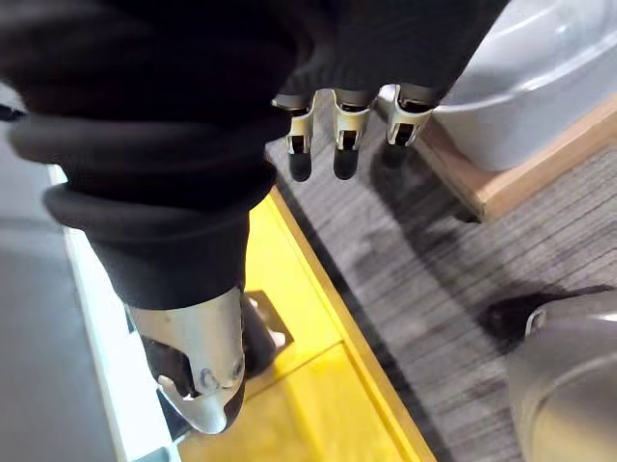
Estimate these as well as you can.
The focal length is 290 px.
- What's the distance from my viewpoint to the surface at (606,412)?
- Depth: 13.8 cm.
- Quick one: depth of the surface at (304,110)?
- Depth: 11.8 cm.
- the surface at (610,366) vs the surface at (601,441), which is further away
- That's the surface at (610,366).
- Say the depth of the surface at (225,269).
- It's about 5.7 cm away.
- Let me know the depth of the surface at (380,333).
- I'd estimate 58.7 cm.
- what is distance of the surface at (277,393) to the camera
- Maybe 45.0 cm.
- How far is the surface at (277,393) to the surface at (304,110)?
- approx 44.0 cm
